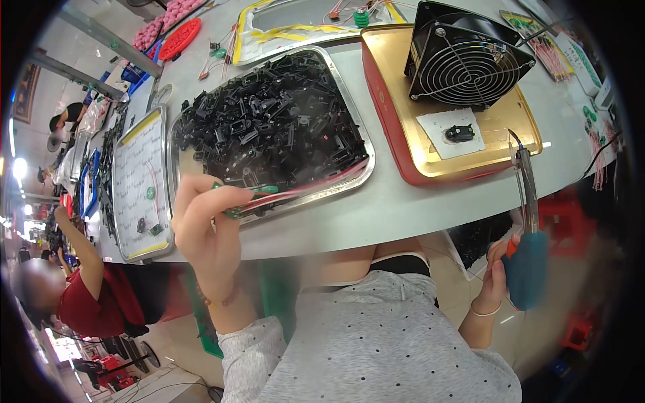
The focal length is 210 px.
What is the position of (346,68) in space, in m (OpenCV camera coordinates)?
(0.051, -0.213, 0.287)

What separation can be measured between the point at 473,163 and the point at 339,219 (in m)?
0.188

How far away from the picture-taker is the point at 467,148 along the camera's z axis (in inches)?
7.26

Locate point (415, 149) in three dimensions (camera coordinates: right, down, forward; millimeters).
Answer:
(107, -52, 199)

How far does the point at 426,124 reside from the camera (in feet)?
0.645

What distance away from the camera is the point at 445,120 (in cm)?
19.1

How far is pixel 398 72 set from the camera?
0.206 metres

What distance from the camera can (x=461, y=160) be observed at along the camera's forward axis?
0.187 metres

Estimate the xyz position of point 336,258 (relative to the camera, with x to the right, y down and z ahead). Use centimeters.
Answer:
(4.7, 13.5, 44.8)

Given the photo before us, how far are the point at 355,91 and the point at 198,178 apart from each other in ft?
0.845

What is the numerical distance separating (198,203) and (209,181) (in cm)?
2.1

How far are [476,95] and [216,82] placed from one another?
1.495ft

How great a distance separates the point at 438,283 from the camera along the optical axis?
2.950 ft

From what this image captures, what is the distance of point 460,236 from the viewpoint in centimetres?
87.8

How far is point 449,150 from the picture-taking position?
0.189 m

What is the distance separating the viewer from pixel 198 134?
0.940 feet

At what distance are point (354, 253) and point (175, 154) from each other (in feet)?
1.446

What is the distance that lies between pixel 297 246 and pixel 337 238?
58mm
